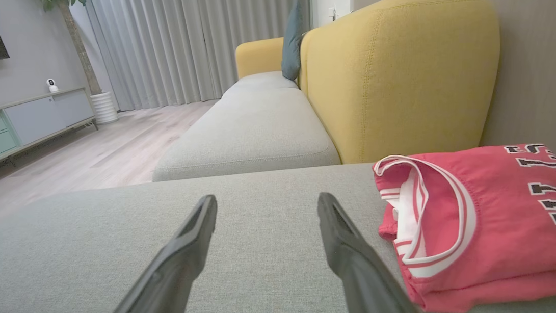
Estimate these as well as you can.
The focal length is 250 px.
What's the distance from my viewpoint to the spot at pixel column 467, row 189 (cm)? 25.7 cm
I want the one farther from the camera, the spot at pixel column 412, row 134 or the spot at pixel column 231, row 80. the spot at pixel column 231, row 80
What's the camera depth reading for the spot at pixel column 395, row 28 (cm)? 53.5 cm
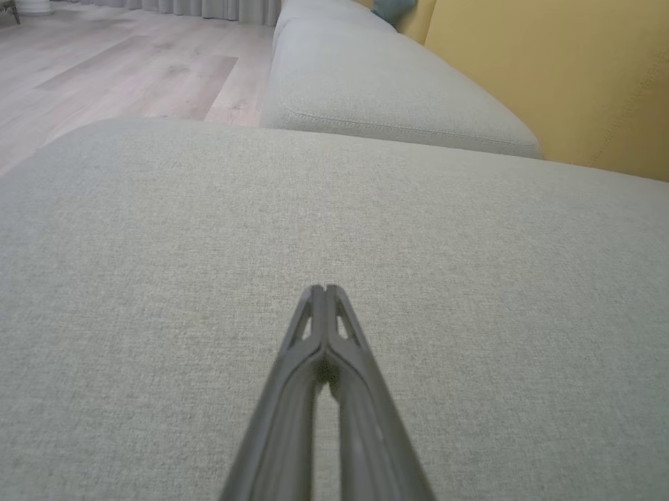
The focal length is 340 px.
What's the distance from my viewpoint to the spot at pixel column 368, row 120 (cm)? 61.7 cm
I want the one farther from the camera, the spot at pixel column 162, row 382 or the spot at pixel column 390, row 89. the spot at pixel column 390, row 89
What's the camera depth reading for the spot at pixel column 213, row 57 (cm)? 206.3 cm
